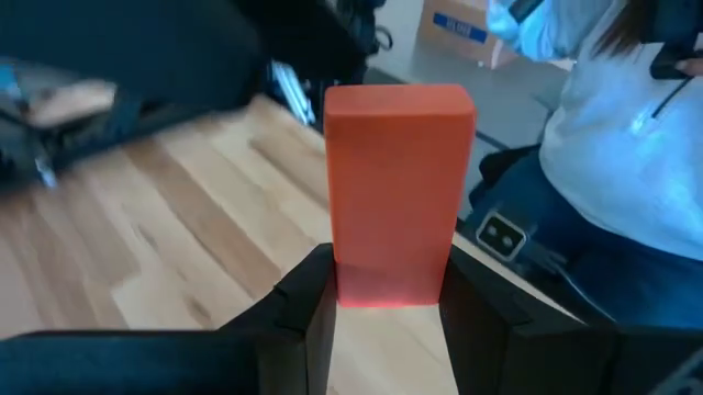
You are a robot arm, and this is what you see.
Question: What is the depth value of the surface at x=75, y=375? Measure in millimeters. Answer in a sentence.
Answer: The surface at x=75, y=375 appears at a camera distance of 35 mm.

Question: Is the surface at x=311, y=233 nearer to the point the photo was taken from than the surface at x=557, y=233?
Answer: Yes.

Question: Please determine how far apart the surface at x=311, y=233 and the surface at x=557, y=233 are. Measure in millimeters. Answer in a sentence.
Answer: The distance from the surface at x=311, y=233 to the surface at x=557, y=233 is 530 mm.

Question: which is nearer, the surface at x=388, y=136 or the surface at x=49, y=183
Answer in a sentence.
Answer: Of the surface at x=388, y=136 and the surface at x=49, y=183, nearest the camera position is the surface at x=388, y=136.

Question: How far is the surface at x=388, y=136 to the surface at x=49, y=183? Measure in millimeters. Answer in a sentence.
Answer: The distance from the surface at x=388, y=136 to the surface at x=49, y=183 is 496 mm.

